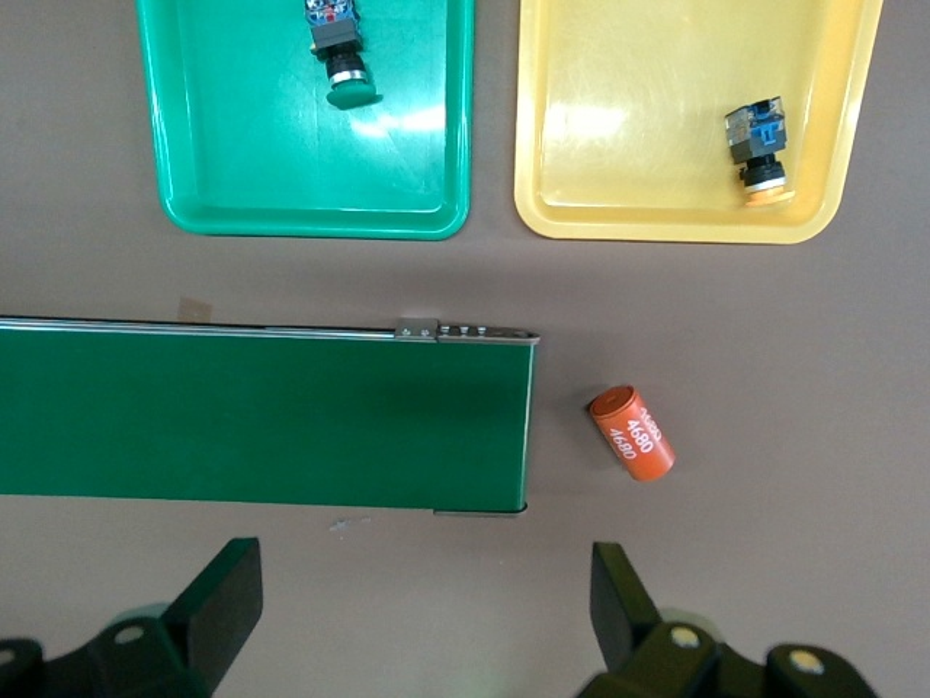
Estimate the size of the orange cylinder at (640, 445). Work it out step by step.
True size ≈ 9.0 cm
Edges: (607, 392), (660, 477)
Size in pixels = √((660 − 607)² + (477 − 392)²) = 100 px
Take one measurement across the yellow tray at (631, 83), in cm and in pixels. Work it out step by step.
True size ≈ 26.5 cm
Edges: (518, 121), (856, 121)
Size in pixels = 856 − 518 = 338 px
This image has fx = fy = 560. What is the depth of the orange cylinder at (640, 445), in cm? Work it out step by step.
Depth = focal length × true size / size in pixels = 560 × 9.0 / 100 = 50.4 cm
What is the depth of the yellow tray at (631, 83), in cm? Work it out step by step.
Depth = focal length × true size / size in pixels = 560 × 26.5 / 338 = 43.9 cm
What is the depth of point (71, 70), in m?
0.45
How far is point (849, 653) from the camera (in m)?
0.61
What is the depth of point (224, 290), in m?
0.50
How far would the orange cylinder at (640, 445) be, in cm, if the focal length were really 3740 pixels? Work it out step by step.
Depth = focal length × true size / size in pixels = 3740 × 9.0 / 100 = 336.6 cm
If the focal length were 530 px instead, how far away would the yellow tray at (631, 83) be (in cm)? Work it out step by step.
Depth = focal length × true size / size in pixels = 530 × 26.5 / 338 = 41.6 cm
